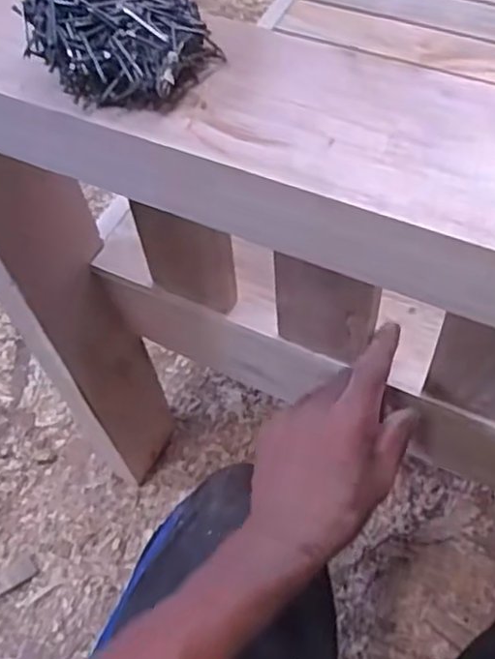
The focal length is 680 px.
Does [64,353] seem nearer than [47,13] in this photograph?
No

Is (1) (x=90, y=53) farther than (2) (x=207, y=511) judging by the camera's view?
No

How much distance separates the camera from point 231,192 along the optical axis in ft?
0.962

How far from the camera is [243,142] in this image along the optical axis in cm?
29.0

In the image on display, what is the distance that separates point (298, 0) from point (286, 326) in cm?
52.3

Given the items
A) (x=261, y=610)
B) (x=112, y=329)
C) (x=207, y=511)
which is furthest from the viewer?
(x=112, y=329)

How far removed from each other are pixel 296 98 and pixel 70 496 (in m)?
0.718

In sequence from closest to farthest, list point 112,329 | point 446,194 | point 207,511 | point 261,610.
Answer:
1. point 446,194
2. point 261,610
3. point 207,511
4. point 112,329

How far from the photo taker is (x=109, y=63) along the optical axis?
289 millimetres

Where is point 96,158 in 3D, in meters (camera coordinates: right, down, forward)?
(-0.071, -0.081, 0.321)

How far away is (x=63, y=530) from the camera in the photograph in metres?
0.876

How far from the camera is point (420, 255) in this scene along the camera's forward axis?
0.267m

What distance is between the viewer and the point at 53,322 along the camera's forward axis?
0.598 metres

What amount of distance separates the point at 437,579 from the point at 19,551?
0.504 m

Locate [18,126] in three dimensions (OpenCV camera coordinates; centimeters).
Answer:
(-11.4, -10.2, 33.9)

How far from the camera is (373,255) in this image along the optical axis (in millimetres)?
280

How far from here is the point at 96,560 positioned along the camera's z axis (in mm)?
853

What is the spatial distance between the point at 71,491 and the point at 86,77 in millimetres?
702

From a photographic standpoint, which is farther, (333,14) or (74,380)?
(333,14)

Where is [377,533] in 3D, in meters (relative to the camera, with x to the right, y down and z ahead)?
(0.162, 0.252, 0.857)

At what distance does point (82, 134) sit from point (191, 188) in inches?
2.33

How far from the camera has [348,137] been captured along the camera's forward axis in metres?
0.290

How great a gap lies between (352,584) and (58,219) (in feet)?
1.827
